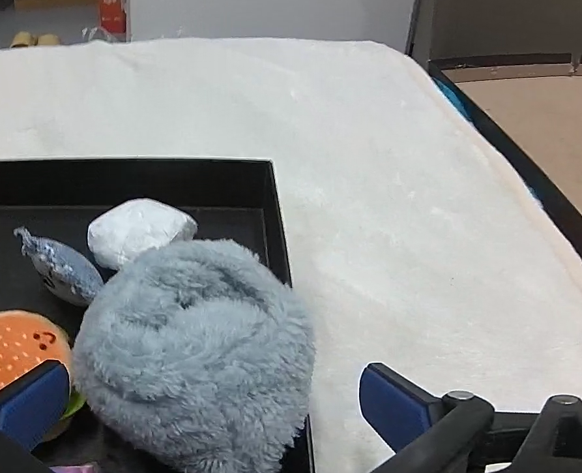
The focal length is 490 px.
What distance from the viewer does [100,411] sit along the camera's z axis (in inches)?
4.93

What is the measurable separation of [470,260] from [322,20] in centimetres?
124.4

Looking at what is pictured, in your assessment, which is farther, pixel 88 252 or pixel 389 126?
pixel 389 126

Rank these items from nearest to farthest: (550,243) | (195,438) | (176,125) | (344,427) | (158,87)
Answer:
(195,438), (344,427), (550,243), (176,125), (158,87)

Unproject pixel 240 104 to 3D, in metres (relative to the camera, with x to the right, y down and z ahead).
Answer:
(-0.038, -0.105, 0.376)

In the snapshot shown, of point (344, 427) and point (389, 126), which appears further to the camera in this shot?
point (389, 126)

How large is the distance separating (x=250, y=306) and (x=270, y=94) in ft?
0.95

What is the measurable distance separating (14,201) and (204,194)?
0.11 m

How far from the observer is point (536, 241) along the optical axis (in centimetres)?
27.3

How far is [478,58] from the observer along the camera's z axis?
1.611ft

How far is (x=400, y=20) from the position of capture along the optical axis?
4.457 feet

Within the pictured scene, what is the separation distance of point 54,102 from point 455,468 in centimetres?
39.9

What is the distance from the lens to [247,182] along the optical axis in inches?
9.88

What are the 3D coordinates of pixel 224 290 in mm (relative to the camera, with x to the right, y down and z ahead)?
(-20, 16, 146)

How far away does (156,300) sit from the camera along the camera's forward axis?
0.14 metres

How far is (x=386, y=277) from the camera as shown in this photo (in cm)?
23.8

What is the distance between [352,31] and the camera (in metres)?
1.36

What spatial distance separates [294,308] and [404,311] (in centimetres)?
9.3

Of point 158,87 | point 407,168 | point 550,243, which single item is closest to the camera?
point 550,243

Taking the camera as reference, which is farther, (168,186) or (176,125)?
(176,125)

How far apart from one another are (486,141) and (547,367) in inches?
8.31

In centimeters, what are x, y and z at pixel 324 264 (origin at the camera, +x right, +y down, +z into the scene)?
(1.7, 1.4, 24.2)

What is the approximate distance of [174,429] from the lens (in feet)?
0.39
